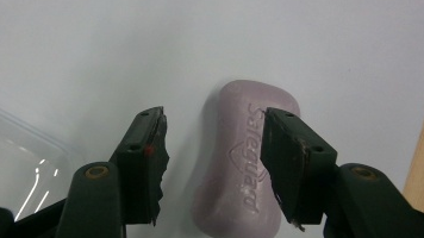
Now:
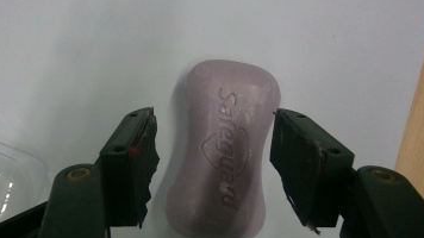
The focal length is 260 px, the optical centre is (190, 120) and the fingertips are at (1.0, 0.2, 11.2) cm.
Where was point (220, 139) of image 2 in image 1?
[246, 147]
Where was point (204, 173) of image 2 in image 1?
[229, 176]
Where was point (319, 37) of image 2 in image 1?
[337, 69]
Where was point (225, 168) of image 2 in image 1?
[249, 173]
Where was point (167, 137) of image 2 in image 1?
[196, 143]
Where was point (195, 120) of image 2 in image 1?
[225, 130]
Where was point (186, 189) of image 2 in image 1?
[211, 190]
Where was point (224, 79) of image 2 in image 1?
[253, 96]
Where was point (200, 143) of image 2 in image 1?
[228, 149]
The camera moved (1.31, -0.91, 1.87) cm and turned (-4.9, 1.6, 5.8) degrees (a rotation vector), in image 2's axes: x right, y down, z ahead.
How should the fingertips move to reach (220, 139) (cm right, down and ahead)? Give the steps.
Match in image 1: (246, 147)
Lens distortion: small
With the camera's turn undone = (246, 147) rotated by (4.9, -1.6, -5.8) degrees = (240, 119)
Parallax in x = 240 - 220 = 20 px
Pixels from centre = 240 - 190 = 50 px
Depth = (focal length * move right - pixels from centre * move ahead) / parallax = (260 * 1.31 - 50 * 1.87) / 20 = (340.6 - 93.5) / 20 = 247.1 / 20 = 12.4 cm
Right of the camera = (x - centre x) * depth / focal length = (220 - 190) * 12.4 / 260 = 1.4 cm
Down from the camera = (y - centre y) * depth / focal length = (139 - 120) * 12.4 / 260 = 0.9 cm
From the fingertips = (right, down, depth) - fingertips = (1.4, 0.9, 12.4) - (1.0, 0.2, 11.2) = (0.4, 0.7, 1.2) cm
Would closing now pinch that exact spot? maybe
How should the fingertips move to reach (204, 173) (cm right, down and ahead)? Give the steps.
Match in image 1: (229, 176)
Lens distortion: small
With the camera's turn undone = (229, 176) rotated by (4.9, -1.6, -5.8) degrees = (225, 149)
Parallax in y = 149 - 173 = -24 px
Pixels from centre = 149 - 120 = 29 px
Depth = (focal length * move down - pixels from centre * move ahead) / parallax = (260 * (-0.91) - 29 * 1.87) / (-24) = (-236.6 - 54.23) / (-24) = -290.83 / (-24) = 12.1 cm
Right of the camera = (x - centre x) * depth / focal length = (204 - 190) * 12.1 / 260 = 0.7 cm
Down from the camera = (y - centre y) * depth / focal length = (173 - 120) * 12.1 / 260 = 2.5 cm
From the fingertips = (right, down, depth) - fingertips = (0.7, 2.5, 12.1) - (1.0, 0.2, 11.2) = (-0.3, 2.3, 0.9) cm
Would closing now pinch that exact spot? no
